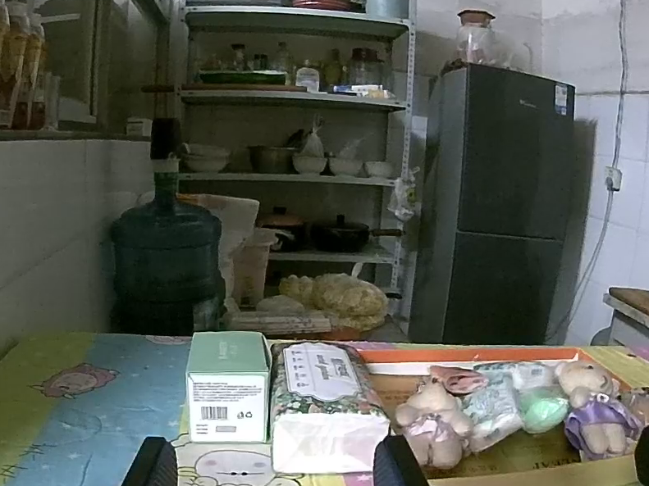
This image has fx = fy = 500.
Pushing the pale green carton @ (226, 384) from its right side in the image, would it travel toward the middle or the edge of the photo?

the edge

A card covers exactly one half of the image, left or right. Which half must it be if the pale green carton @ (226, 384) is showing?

right

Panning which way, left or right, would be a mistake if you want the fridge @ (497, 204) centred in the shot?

left

